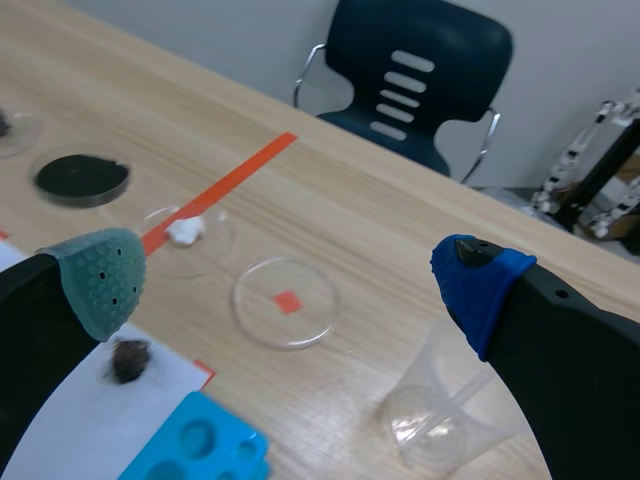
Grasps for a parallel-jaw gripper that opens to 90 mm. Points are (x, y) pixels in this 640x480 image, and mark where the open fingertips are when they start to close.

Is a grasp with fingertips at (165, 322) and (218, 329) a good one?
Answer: No

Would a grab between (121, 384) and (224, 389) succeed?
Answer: No

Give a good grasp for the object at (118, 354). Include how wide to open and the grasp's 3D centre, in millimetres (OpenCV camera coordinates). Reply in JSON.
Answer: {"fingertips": [[97, 377], [167, 350]], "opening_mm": 47, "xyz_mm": [-135, 89, 273]}

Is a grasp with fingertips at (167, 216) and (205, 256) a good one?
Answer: Yes

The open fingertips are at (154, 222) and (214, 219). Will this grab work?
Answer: No

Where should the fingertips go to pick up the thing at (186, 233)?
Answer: [[154, 236], [216, 233]]

